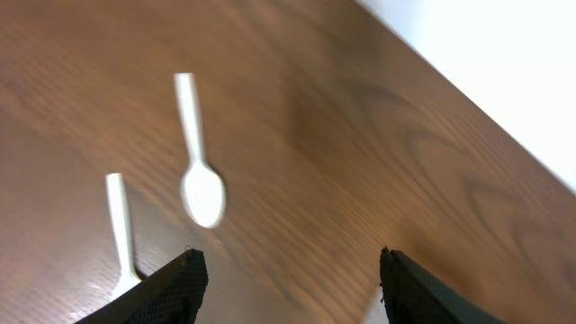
the handle @ (x=189, y=106) z-depth ... 32.2 cm
fingertip plane to the white utensil @ (x=202, y=193) ... 19.3 cm
TCP lateral offset to the white utensil @ (x=202, y=193) ... Left 9.2 cm
the handle @ (x=189, y=106) sideways distance from gripper ... Left 11.1 cm
